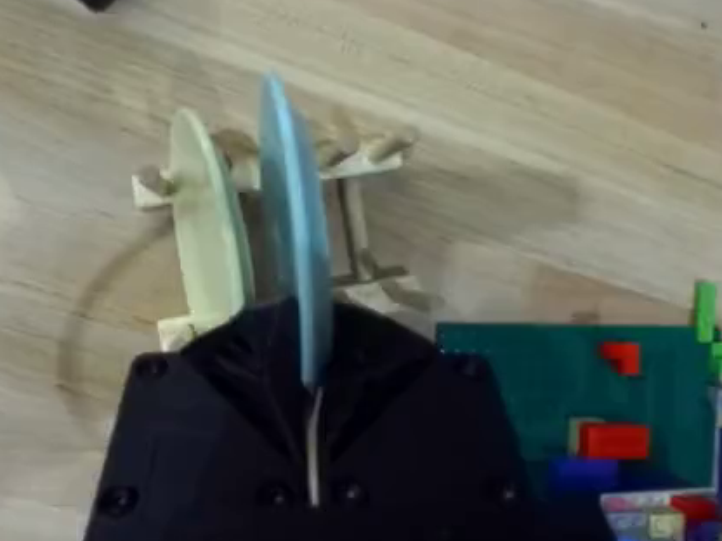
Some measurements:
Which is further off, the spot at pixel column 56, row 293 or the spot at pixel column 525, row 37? That would be the spot at pixel column 525, row 37.
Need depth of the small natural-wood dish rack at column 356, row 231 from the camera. Roughly 316 mm.
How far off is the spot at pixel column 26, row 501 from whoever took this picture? Approximately 286 mm.
